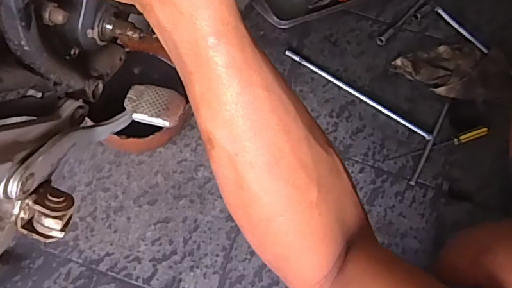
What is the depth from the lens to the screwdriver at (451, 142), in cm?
69.5
